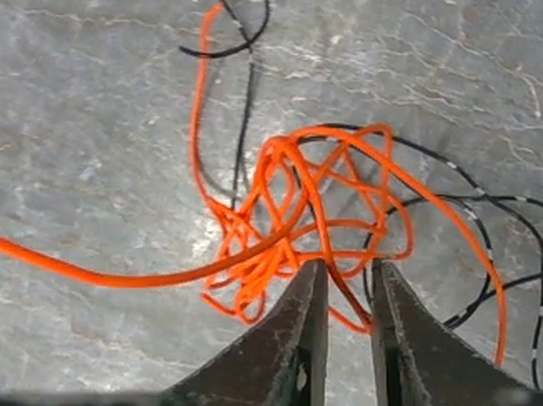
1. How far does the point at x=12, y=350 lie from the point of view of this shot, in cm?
27.4 cm
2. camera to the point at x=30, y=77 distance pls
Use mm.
254 mm
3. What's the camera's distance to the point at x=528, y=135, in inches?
7.6 in
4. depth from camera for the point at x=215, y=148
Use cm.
23.2 cm
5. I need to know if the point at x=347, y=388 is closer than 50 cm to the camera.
yep
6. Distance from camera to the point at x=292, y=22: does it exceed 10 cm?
yep
